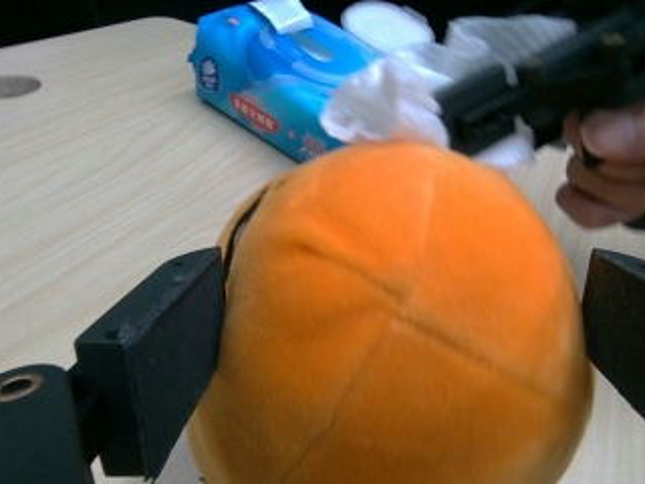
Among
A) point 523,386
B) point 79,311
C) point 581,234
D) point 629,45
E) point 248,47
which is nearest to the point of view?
point 523,386

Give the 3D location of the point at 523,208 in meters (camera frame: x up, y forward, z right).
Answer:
(0.007, 0.088, 0.042)

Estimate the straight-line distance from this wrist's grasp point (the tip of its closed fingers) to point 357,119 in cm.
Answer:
4.8

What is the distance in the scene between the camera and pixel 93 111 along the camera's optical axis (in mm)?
372

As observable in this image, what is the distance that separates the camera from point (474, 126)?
0.130 meters

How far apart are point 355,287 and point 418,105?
0.230 ft

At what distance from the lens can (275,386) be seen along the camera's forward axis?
0.081 metres

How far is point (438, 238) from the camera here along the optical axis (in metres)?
0.079

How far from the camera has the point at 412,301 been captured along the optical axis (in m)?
0.076

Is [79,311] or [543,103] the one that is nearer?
[543,103]

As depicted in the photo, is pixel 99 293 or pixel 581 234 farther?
pixel 581 234

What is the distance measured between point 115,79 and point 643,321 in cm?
45.9

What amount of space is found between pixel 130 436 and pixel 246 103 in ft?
1.002

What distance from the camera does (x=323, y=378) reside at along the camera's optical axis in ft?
0.255

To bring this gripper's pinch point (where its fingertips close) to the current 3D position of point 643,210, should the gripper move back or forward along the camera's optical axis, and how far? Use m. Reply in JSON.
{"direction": "forward", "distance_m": 0.065}

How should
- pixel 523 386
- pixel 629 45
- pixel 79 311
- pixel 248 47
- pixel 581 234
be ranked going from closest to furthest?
pixel 523 386, pixel 629 45, pixel 79 311, pixel 581 234, pixel 248 47

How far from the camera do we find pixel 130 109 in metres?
0.378

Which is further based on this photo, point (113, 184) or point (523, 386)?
point (113, 184)

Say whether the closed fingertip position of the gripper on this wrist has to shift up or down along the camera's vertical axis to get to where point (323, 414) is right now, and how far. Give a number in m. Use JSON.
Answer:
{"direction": "down", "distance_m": 0.023}

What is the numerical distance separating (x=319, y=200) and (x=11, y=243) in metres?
0.236

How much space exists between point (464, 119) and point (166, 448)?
111 millimetres

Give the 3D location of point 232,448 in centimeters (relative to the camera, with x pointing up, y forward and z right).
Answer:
(-4.0, 8.6, -1.7)

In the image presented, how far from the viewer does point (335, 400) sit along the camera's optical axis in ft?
0.252

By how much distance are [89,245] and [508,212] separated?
236mm

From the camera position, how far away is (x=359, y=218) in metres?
0.082

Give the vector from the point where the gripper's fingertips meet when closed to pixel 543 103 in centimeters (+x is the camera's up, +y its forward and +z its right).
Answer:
(5.0, 1.7, 4.8)

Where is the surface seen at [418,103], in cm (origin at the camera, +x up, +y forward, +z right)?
(4.0, 12.5, 2.8)
